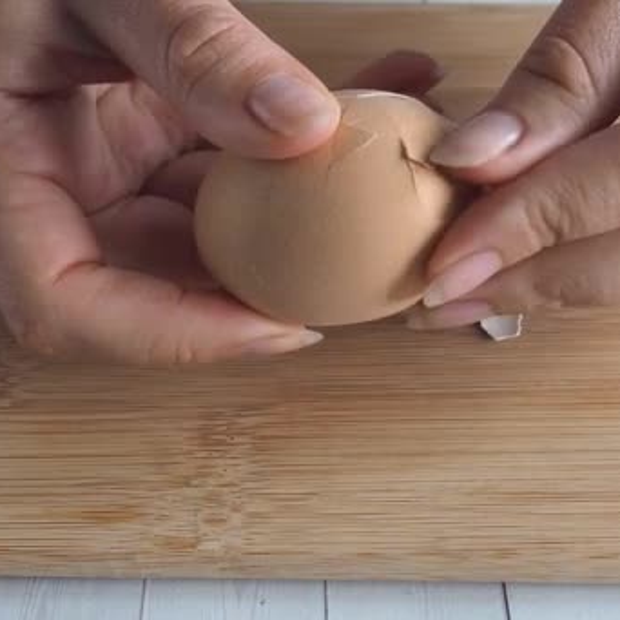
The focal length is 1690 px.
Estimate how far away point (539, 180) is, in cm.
31.3
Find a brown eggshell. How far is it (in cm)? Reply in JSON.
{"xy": [334, 218], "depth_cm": 30.5}
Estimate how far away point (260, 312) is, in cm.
33.1
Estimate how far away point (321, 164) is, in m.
0.31
